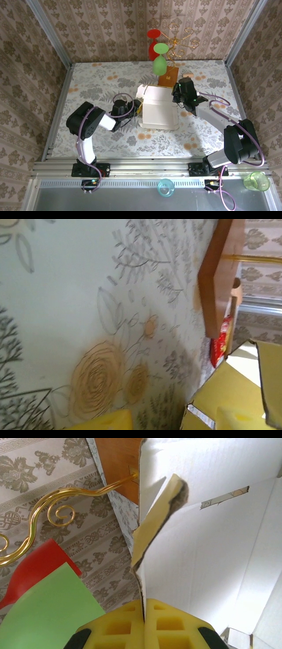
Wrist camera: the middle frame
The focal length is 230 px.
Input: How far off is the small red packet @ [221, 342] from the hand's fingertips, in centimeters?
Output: 28.0 cm
